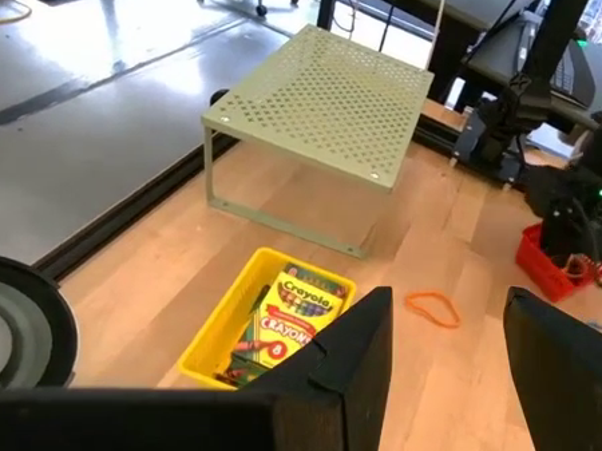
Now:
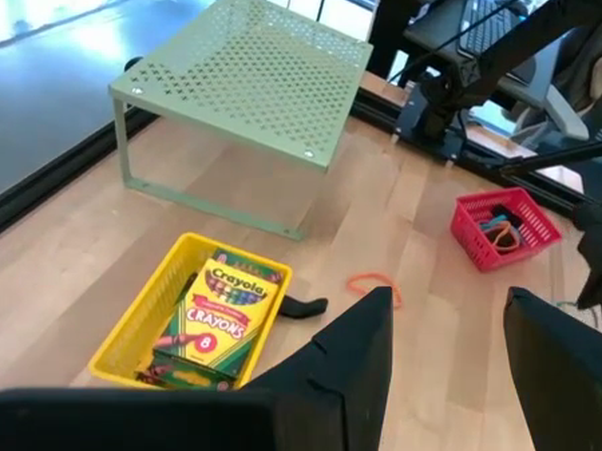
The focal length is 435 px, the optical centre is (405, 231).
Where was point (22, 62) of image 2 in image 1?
[117, 97]
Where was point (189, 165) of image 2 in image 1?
[263, 186]
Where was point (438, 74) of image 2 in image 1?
[494, 98]
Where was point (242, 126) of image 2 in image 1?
[315, 150]
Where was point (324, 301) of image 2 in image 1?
hidden
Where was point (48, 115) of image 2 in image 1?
[137, 143]
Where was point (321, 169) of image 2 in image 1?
[386, 190]
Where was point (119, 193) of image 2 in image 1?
[203, 211]
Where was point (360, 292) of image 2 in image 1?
[419, 309]
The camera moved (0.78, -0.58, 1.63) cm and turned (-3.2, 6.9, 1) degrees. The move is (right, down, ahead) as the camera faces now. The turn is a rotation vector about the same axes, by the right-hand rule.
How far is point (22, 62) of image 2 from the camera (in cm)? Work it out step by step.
In image 1: (117, 97)
Lens distortion: small
Corrected for the turn = (117, 97) rotated by (3.2, -6.9, -1) degrees = (25, 62)
Parallax in x = 25 - 22 = 3 px, too small to triangulate
Estimated depth ≈ 162.3 cm
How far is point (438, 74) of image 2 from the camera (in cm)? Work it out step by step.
In image 1: (494, 98)
Lens distortion: small
Corrected for the turn = (494, 98) rotated by (3.2, -6.9, -1) degrees = (439, 72)
Parallax in y = 72 - 74 = -2 px, too small to triangulate
Estimated depth ≈ 70.9 cm
